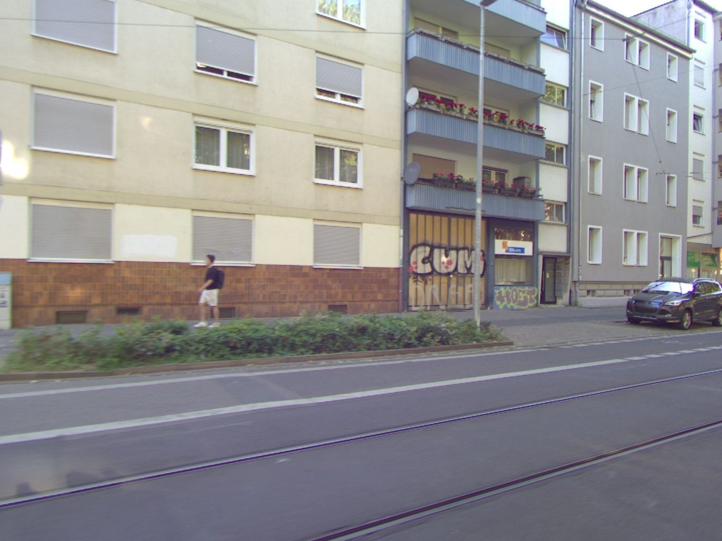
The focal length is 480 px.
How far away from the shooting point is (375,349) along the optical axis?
10063 millimetres

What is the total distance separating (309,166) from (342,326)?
767cm

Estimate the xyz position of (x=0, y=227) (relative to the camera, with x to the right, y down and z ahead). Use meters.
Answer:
(-8.91, -1.02, 11.47)

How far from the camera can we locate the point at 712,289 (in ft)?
58.3

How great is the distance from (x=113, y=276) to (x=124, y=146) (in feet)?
11.3

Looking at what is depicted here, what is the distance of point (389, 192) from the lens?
1778 cm

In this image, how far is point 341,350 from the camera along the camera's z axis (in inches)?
380

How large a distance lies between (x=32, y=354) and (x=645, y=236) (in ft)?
93.9

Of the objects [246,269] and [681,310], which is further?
[681,310]

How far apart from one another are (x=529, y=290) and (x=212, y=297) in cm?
1479

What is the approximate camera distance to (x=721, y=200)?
105 feet

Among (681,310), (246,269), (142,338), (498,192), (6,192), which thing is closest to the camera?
(142,338)

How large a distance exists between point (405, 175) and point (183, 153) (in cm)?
785

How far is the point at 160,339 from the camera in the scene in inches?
318

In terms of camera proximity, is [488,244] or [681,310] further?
[488,244]

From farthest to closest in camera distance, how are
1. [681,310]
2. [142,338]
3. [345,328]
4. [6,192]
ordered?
[681,310]
[6,192]
[345,328]
[142,338]

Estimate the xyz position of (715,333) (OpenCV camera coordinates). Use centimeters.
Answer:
(980, 167, 1346)

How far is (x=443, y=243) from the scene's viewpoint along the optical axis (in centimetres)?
1922

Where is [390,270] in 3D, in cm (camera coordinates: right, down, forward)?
(109, 1, 1777)

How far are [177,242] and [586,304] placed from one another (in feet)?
56.8

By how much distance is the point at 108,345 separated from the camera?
306 inches

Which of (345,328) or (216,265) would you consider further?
(216,265)

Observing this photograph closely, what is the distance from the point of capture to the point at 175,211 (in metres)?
13.7
